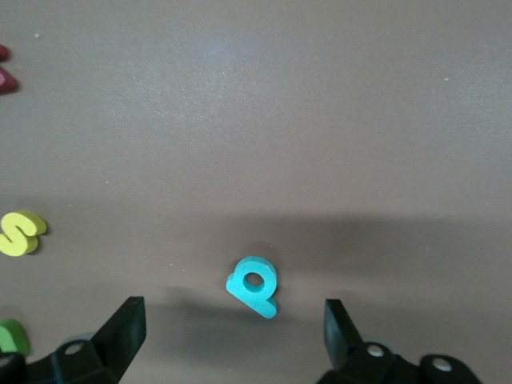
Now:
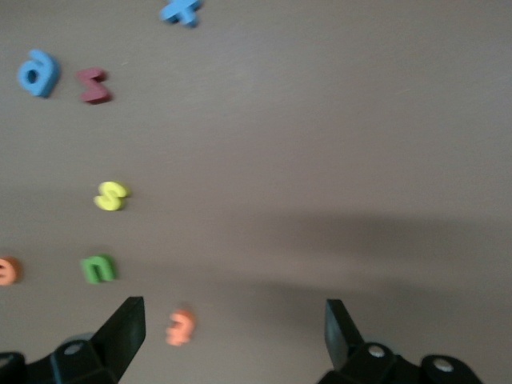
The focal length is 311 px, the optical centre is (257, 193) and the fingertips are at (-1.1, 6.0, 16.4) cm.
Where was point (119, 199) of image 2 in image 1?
[31, 239]
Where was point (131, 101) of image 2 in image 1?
[48, 92]
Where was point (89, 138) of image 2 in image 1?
out of view
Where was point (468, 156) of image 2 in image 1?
out of view
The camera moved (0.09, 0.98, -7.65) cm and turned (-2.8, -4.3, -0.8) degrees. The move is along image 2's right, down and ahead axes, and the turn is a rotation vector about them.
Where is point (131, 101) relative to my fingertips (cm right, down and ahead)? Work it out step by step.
In image 1: (48, 92)
Lens distortion: small
Without the rotation = (48, 92) rotated by (2.8, 4.3, 0.8) degrees = (79, 77)
Parallax in x = 79 − 131 = -52 px
Pixels from centre = 79 − 257 = -178 px
Depth = (focal length × move right − pixels from centre × move ahead) / parallax = (311 × 0.09 − (-178) × (-7.65)) / (-52) = (27.99 − 1361.7) / (-52) = -1333.71 / (-52) = 25.6 cm
Right of the camera ≈ -10.5 cm
Down from the camera ≈ -7.7 cm
Offset = (right, down, depth) − fingertips = (-10.5, -7.7, 25.6) − (-1.1, 6.0, 16.4) = (-9.4, -13.7, 9.2) cm
Is that point where the fingertips would close? no
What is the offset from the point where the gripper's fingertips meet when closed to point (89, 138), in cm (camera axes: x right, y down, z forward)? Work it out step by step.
In image 1: out of view, so can't triangulate
Depth by eye ≈ 26.0 cm
Right of the camera ≈ -14.3 cm
Down from the camera ≈ -4.7 cm
Offset = (right, down, depth) − fingertips = (-14.3, -4.7, 26.0) − (-1.1, 6.0, 16.4) = (-13.2, -10.7, 9.6) cm
Is that point where the fingertips would close? no
